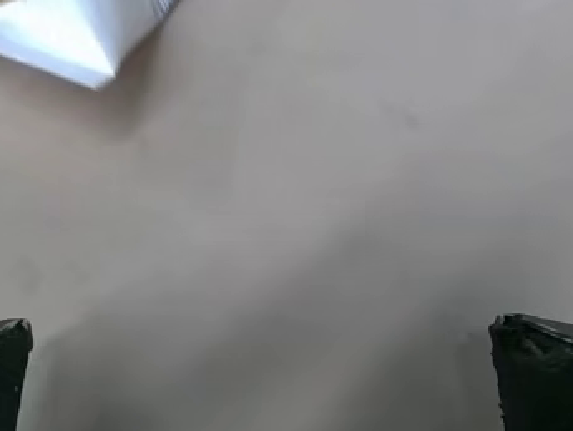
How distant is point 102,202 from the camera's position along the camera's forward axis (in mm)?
128

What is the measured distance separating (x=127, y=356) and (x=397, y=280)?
0.162ft

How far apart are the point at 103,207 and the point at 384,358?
61 millimetres

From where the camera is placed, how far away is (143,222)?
126 mm

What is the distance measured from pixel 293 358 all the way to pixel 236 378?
0.40 inches

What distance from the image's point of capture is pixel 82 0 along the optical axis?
0.128m

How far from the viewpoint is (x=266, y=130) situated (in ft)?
0.458

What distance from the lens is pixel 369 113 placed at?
143 millimetres

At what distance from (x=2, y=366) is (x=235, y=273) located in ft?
0.158

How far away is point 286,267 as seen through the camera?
0.120 m

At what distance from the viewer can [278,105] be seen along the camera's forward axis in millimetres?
143

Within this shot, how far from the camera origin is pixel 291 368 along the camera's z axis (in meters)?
0.109

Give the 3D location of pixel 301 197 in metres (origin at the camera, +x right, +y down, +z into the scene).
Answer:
(0.003, -0.003, 0.130)

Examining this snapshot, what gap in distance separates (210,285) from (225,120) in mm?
40

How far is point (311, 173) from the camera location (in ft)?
0.437

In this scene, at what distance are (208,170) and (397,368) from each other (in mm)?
54

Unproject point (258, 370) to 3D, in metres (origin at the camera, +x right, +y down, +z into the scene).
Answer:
(-0.005, 0.026, 0.109)

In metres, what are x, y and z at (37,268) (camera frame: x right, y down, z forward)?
(-0.047, 0.010, 0.118)
